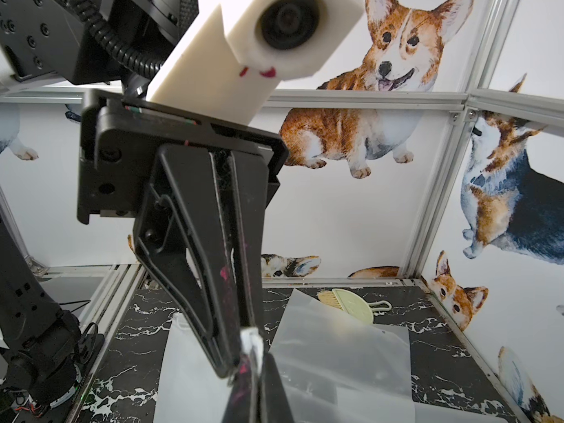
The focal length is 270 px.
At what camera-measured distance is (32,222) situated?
0.63m

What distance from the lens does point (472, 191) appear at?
600mm

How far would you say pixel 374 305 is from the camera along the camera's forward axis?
0.65 meters

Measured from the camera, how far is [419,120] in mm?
606

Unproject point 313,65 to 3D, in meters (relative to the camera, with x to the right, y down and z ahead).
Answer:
(0.010, -0.045, 0.092)

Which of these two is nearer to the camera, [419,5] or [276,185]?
[276,185]

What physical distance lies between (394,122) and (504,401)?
19.91 inches

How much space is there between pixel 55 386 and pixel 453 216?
0.82m

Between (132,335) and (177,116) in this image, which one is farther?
(132,335)

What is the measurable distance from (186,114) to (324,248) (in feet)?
2.12

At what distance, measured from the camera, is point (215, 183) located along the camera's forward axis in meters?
0.12

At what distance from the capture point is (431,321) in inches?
24.65

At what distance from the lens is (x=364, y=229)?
2.361ft

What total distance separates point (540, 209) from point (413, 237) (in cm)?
28.9

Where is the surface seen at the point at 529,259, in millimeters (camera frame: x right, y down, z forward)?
(409, 74, 489)

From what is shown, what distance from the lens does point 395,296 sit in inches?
26.93

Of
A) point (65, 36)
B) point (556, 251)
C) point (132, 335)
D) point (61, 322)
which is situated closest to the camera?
point (65, 36)

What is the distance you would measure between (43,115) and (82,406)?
0.52 metres

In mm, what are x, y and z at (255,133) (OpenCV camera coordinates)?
(-15, -40, 148)

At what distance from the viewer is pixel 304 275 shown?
0.77 metres

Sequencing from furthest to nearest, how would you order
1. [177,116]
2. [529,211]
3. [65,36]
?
[529,211]
[65,36]
[177,116]

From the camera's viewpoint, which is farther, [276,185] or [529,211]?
[529,211]

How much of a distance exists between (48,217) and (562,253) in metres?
1.00
